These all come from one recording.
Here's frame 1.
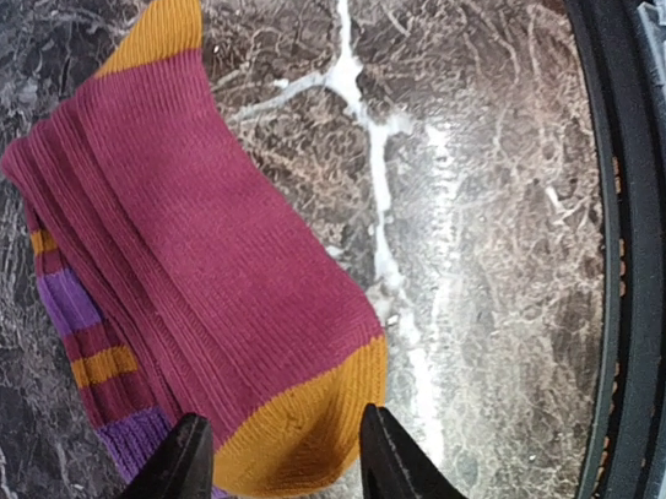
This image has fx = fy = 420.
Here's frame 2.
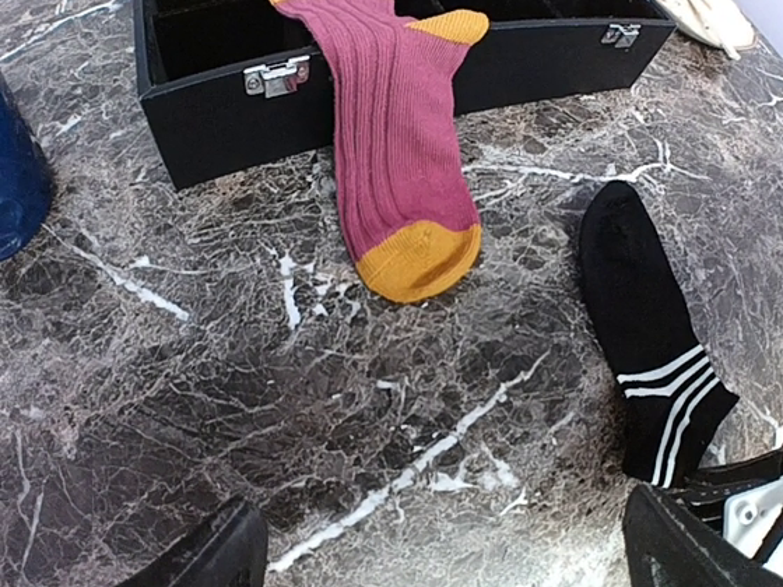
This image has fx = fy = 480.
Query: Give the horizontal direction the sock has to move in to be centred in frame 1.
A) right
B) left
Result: A
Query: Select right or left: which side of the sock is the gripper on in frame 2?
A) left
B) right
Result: A
